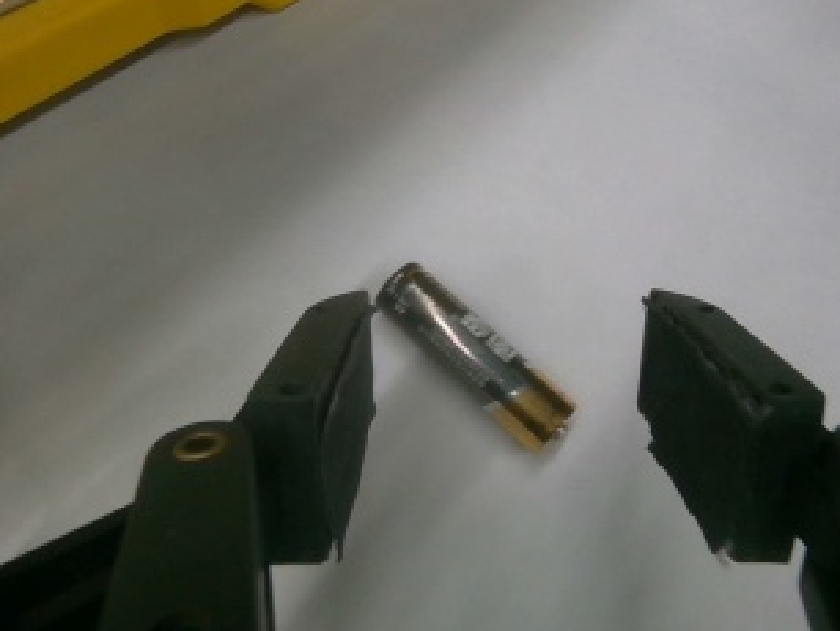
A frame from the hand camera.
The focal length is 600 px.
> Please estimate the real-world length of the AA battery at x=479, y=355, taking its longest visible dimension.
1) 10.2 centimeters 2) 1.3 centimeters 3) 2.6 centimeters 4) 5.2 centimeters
4
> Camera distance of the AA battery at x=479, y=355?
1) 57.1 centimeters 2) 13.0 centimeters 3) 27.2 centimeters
2
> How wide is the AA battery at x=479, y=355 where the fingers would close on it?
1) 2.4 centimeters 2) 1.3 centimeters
2
